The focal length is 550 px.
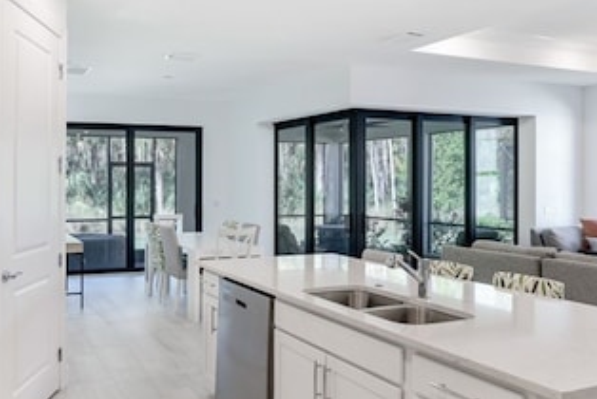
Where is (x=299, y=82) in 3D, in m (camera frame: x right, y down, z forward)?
(-0.04, -1.47, 7.01)

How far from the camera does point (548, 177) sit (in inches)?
312

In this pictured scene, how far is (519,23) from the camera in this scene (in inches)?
215

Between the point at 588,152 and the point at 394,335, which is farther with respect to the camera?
the point at 588,152

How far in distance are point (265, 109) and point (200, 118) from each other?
4.74 ft

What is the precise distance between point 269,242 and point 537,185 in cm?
346

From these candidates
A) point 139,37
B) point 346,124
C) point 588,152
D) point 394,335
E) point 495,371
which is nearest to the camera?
point 495,371

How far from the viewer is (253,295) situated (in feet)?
9.76

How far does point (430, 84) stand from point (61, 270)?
192 inches

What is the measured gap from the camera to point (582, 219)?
26.0ft

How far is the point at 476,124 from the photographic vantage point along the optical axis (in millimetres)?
7596

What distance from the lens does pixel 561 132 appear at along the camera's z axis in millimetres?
8024

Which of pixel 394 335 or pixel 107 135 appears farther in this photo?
pixel 107 135

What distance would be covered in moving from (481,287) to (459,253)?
2.54 meters

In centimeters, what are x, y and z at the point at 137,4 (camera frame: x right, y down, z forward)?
(-119, -144, 385)

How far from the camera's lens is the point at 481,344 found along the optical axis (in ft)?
6.45

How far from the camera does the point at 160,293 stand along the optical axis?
6528 millimetres

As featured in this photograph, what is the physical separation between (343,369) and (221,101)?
23.0ft

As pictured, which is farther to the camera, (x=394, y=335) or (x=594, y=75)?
(x=594, y=75)

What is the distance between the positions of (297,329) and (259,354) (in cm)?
38

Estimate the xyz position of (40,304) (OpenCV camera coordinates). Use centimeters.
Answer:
(-157, 65, 309)

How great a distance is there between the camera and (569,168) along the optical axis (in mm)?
8150

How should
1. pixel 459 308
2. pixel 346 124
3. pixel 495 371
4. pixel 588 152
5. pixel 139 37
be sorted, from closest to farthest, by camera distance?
pixel 495 371 < pixel 459 308 < pixel 139 37 < pixel 346 124 < pixel 588 152
